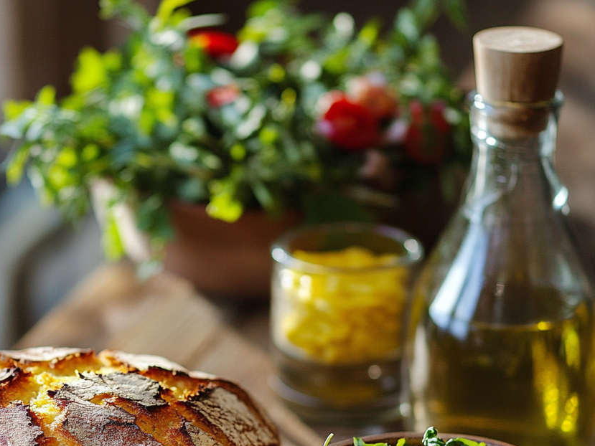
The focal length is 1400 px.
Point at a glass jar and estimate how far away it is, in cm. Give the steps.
Pixel: (341, 320)
Endpoints: (334, 421), (347, 223)
Span in pixels = sqrt((347 - 334)**2 + (421 - 223)**2) = 198 px
True span ~ 11.8 cm
Depth = focal length * true span / span in pixels = 1400 * 11.8 / 198 = 83.4 cm
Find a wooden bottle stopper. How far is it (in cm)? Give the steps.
Pixel: (516, 77)
Endpoints: (514, 138), (517, 26)
Span in pixels = sqrt((517 - 514)**2 + (138 - 26)**2) = 112 px
True span ~ 5.5 cm
Depth = focal length * true span / span in pixels = 1400 * 5.5 / 112 = 68.8 cm
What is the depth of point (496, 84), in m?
0.69
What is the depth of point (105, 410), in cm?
66.5
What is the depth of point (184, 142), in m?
0.92
